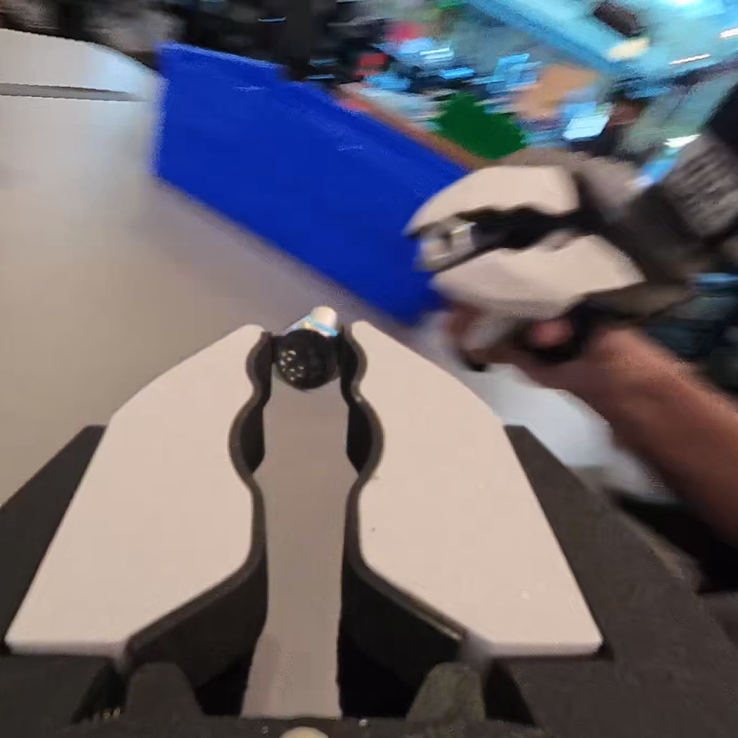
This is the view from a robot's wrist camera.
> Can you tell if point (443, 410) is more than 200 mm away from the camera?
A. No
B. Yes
A
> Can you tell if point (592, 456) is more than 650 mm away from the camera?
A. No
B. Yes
A
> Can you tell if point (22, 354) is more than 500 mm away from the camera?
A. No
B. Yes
A
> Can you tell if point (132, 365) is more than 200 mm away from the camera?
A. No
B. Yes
B
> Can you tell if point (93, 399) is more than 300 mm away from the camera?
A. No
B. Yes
A
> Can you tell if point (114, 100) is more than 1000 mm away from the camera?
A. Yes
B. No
B
